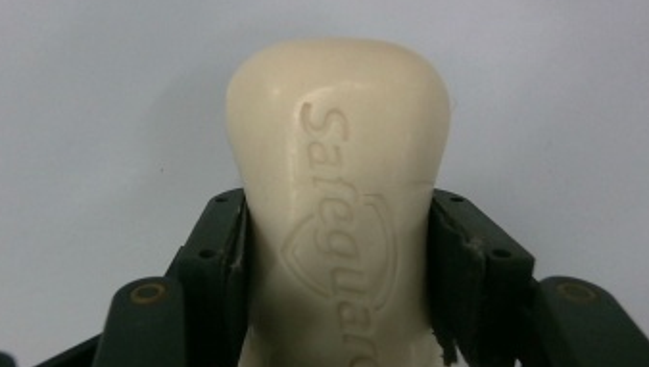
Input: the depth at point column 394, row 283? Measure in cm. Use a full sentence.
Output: Point column 394, row 283 sits 8.3 centimetres from the camera.
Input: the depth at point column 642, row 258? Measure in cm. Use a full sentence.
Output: Point column 642, row 258 sits 14.7 centimetres from the camera.
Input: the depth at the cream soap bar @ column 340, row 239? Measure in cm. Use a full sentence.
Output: The cream soap bar @ column 340, row 239 sits 8.1 centimetres from the camera.
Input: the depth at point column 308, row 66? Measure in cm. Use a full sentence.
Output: Point column 308, row 66 sits 8.2 centimetres from the camera.
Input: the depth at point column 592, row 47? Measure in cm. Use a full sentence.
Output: Point column 592, row 47 sits 14.4 centimetres from the camera.
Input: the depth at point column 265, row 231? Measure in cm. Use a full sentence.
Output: Point column 265, row 231 sits 8.5 centimetres from the camera.
